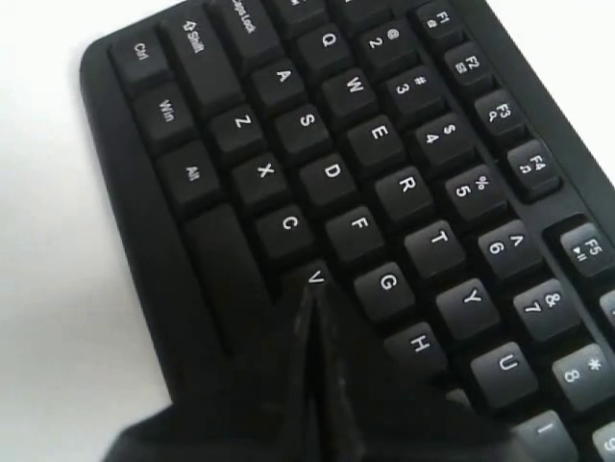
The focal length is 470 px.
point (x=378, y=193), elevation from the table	16mm
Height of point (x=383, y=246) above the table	16mm
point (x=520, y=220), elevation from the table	15mm
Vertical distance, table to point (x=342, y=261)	16mm
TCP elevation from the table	32mm
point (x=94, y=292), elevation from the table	0mm
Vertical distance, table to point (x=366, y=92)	15mm
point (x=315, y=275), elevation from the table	16mm
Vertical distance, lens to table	157mm
